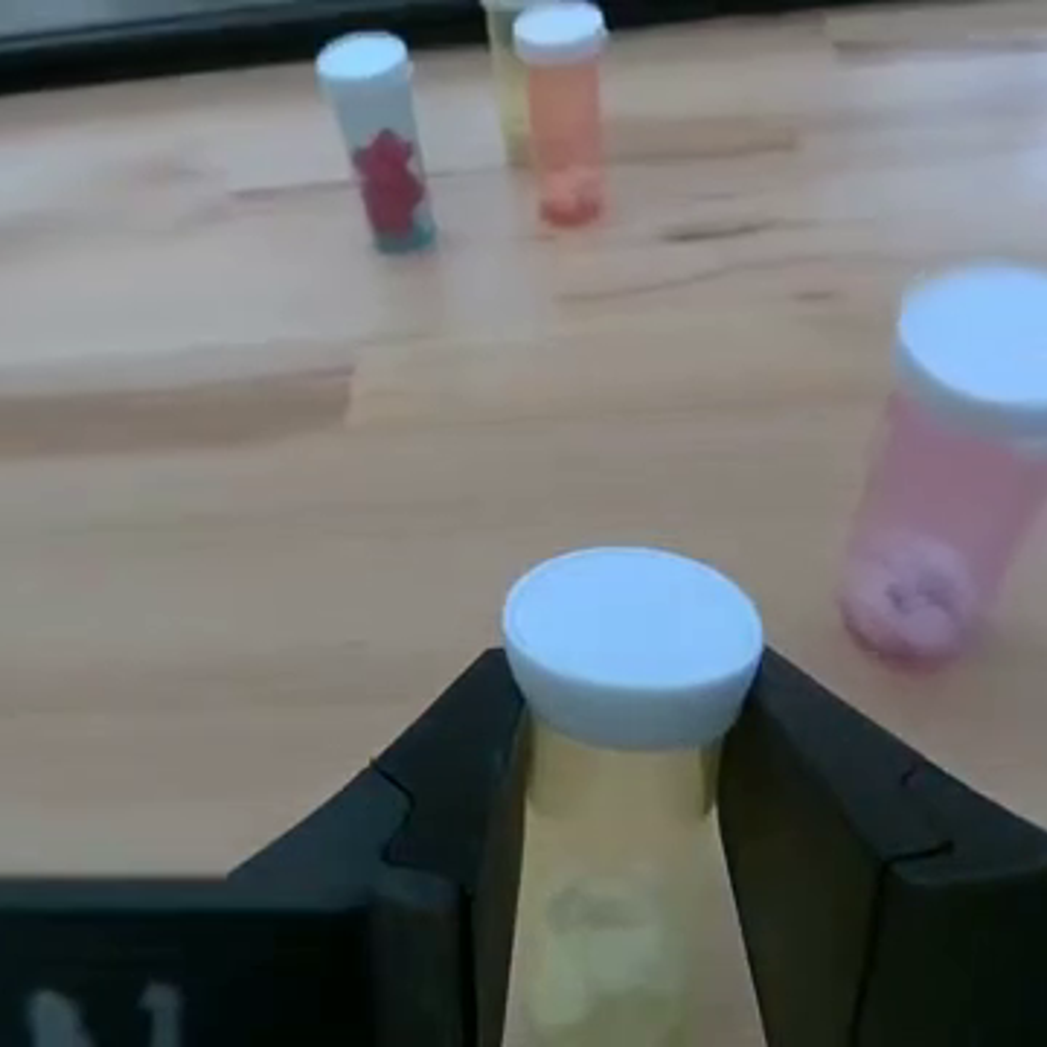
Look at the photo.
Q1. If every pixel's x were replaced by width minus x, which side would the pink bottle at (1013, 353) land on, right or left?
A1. left

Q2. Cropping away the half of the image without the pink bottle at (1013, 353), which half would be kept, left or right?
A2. right

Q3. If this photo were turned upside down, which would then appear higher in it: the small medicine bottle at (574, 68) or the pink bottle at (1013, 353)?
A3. the pink bottle

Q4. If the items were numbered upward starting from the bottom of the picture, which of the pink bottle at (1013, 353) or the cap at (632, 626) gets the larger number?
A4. the pink bottle

